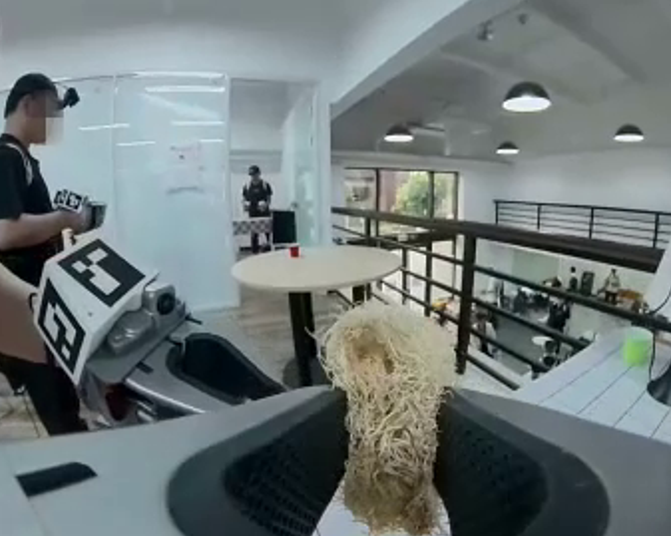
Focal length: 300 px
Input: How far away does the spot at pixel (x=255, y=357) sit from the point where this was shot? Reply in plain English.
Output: The camera depth at the spot at pixel (x=255, y=357) is 0.26 metres.
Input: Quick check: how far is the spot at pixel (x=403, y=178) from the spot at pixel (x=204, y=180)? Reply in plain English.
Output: The actual distance between the spot at pixel (x=403, y=178) and the spot at pixel (x=204, y=180) is close to 4.11 metres.
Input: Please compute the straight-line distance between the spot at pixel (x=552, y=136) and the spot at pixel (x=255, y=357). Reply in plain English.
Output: In the real scene, the spot at pixel (x=552, y=136) and the spot at pixel (x=255, y=357) are separated by 6.22 metres, point to point.
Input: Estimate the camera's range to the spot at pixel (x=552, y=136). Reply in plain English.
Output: The depth of the spot at pixel (x=552, y=136) is 4.31 metres.
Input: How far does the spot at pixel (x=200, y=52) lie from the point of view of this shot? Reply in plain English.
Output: The spot at pixel (x=200, y=52) has a depth from the camera of 2.25 metres.
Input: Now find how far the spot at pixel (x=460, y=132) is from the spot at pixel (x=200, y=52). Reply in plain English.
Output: The distance of the spot at pixel (x=200, y=52) from the spot at pixel (x=460, y=132) is about 4.30 metres.
